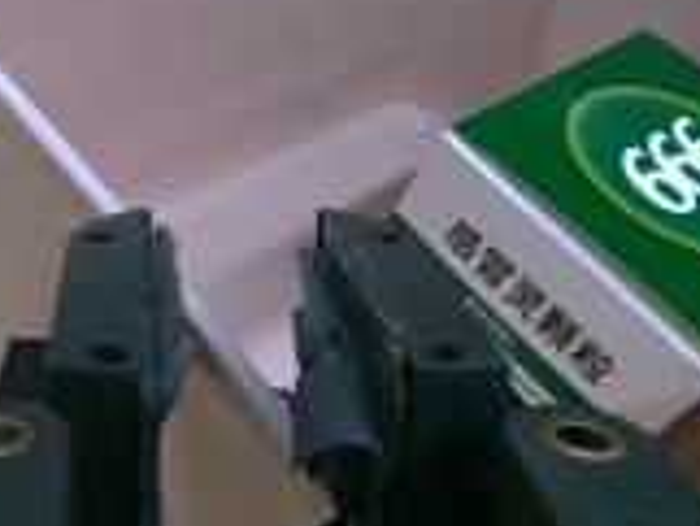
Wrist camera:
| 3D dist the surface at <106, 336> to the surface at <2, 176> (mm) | 50 |
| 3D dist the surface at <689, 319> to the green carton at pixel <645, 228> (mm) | 23 |
